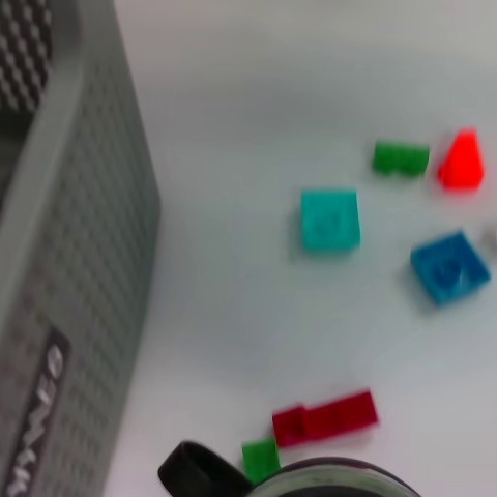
Which would survive longer if the image were gradually cropped from the left: the green block located at 260,456 or the blue block located at 450,269? -> the blue block
If the photo is flipped horizontally, on which side of the blue block located at 450,269 would the green block located at 260,456 appear: left or right? -> right
